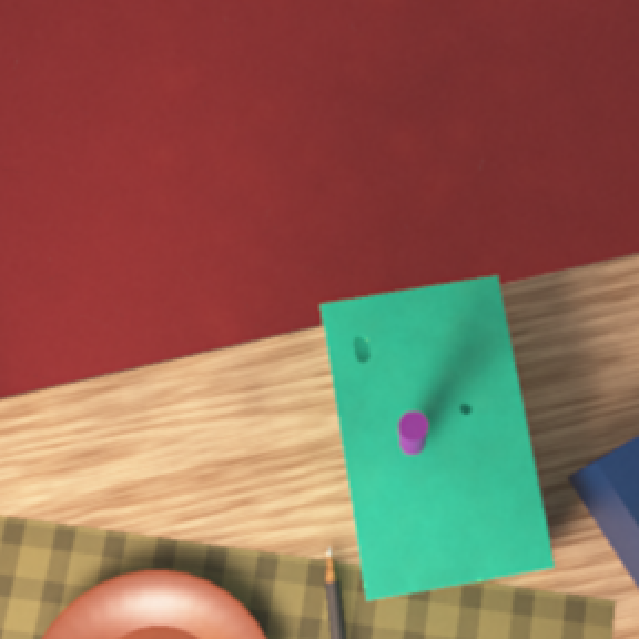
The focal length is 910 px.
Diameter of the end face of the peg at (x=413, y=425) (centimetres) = 1.6
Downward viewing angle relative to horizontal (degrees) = 74
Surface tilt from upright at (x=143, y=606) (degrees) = 69
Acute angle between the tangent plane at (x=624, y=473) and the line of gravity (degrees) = 90
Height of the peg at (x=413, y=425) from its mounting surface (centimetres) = 6.9
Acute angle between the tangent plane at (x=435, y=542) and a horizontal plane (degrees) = 0
